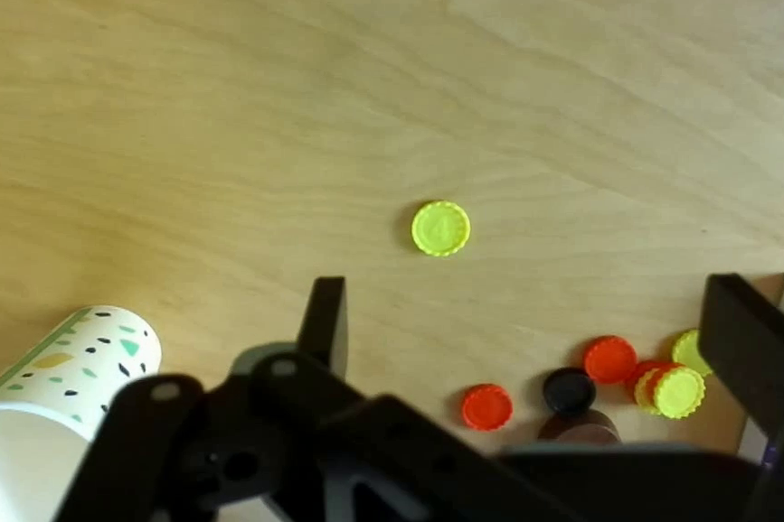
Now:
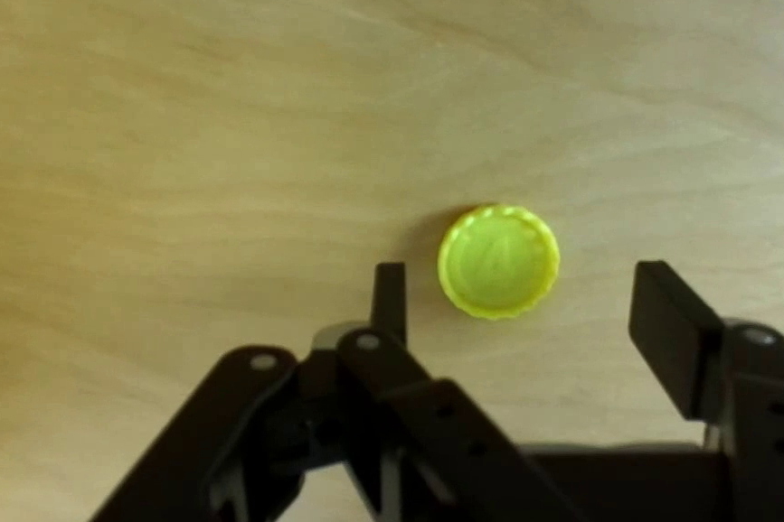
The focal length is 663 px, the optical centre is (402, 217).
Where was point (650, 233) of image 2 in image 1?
[510, 216]
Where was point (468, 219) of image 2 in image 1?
[428, 206]
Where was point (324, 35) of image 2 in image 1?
[358, 120]
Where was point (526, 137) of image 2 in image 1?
[451, 169]
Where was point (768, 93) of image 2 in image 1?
[563, 153]
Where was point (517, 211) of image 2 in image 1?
[452, 205]
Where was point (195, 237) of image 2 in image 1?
[291, 210]
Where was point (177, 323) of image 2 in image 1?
[278, 253]
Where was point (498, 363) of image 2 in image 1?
[437, 278]
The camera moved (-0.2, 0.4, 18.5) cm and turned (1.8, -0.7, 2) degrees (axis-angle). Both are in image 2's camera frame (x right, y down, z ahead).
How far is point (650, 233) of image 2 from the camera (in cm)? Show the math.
Match in image 1: (510, 216)
Lens distortion: small
Corrected for the turn = (510, 216) rotated by (-1.8, 0.7, -2) degrees = (519, 233)
Parallax in x = 519 − 650 = -131 px
Pixels from centre = 519 − 402 = 117 px
Depth = (focal length × move right − pixels from centre × move ahead) ÷ parallax = (663 × (-0.2) − 117 × 18.5) ÷ (-131) = (-132.6 − 2164.5) ÷ (-131) = -2297.1 ÷ (-131) = 17.5 cm
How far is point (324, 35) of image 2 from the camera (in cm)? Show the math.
Match in image 1: (358, 120)
Lens distortion: small
Corrected for the turn = (358, 120) rotated by (-1.8, 0.7, -2) degrees = (363, 143)
Parallax in y = 143 − 35 = 108 px
Pixels from centre = 143 − 217 = -74 px
Depth = (focal length × move down − pixels from centre × move ahead) ÷ parallax = (663 × 0.4 − (-74) × 18.5) ÷ 108 = (265.2 − (-1369)) ÷ 108 = 1634.2 ÷ 108 = 15.1 cm
